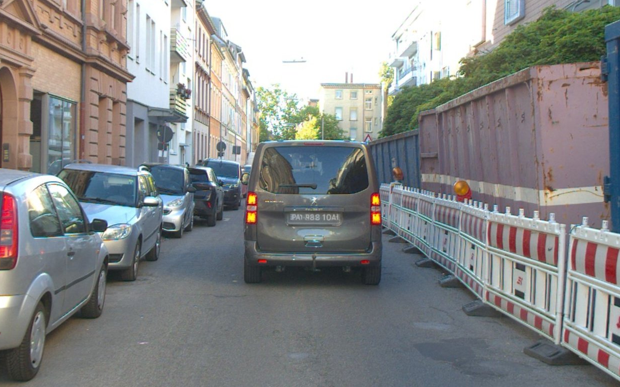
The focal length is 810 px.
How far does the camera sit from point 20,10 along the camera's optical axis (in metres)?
15.6

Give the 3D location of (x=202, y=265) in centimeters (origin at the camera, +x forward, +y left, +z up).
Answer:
(1302, 174, -111)

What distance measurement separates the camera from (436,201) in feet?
44.3

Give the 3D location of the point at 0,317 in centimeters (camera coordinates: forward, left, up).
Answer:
(539, 209, -80)

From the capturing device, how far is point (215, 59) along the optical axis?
62.7 meters

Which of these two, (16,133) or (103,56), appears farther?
(103,56)

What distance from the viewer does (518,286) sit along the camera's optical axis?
26.9 feet

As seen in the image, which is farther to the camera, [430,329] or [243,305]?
[243,305]

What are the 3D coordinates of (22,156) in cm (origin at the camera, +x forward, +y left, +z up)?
(1611, 585, 72)

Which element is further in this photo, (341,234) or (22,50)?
(22,50)

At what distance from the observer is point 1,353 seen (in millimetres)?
5842

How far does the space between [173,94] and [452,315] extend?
30382 millimetres

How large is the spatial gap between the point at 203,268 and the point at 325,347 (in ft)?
19.1

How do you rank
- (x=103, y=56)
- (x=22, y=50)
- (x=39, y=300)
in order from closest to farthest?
1. (x=39, y=300)
2. (x=22, y=50)
3. (x=103, y=56)

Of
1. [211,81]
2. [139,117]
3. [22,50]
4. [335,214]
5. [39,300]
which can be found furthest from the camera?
[211,81]

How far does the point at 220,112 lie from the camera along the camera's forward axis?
67.8 m

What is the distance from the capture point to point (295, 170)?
403 inches

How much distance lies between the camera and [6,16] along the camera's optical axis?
47.5ft

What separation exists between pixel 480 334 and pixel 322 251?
2.71 meters

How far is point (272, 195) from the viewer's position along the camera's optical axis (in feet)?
33.3

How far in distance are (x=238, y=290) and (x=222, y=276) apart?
1539 millimetres

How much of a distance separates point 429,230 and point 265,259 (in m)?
4.85

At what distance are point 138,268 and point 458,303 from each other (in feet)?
14.5
